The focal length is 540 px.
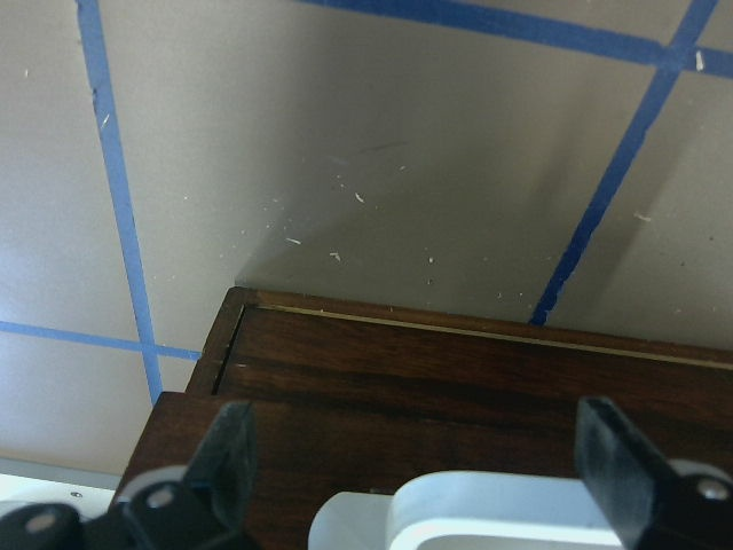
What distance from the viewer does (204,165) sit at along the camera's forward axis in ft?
0.869

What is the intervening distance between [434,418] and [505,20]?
17.8 centimetres

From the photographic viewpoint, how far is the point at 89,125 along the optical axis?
0.255 m

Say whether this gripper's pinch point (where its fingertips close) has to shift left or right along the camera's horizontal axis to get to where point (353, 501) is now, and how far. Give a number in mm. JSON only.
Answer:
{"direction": "left", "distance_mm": 20}

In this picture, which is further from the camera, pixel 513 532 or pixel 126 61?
pixel 126 61

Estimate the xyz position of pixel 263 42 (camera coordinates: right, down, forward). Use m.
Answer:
(-0.047, -0.097, 0.224)

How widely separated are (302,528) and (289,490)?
1.7cm

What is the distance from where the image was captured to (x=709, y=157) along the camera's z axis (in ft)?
0.798

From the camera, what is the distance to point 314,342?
0.943 feet

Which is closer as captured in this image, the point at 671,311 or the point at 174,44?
the point at 174,44

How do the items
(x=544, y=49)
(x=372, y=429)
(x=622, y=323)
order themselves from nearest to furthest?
(x=544, y=49), (x=372, y=429), (x=622, y=323)

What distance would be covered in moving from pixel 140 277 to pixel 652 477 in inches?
11.45

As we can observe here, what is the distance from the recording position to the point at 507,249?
285 mm

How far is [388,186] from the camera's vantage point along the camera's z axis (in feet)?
0.868

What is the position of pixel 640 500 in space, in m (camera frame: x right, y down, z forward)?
(0.052, 0.045, 0.106)

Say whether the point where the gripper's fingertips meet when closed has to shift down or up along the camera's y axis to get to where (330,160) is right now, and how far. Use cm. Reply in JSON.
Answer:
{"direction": "up", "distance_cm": 9.3}

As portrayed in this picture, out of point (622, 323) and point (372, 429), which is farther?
point (622, 323)

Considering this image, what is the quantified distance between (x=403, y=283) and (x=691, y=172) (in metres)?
0.152

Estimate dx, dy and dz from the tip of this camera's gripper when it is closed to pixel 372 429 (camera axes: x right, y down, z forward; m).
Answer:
(-0.013, 0.034, 0.089)

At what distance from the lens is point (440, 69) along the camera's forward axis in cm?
22.6

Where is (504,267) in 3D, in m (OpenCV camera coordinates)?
(0.071, -0.003, 0.293)

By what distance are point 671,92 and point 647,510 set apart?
0.189 meters

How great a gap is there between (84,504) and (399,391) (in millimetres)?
399

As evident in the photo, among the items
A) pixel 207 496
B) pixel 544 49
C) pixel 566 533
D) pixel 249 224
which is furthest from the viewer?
pixel 249 224

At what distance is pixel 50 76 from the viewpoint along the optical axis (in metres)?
0.240

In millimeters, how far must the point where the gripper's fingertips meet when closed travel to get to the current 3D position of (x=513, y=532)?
53

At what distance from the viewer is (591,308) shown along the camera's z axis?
12.18 inches
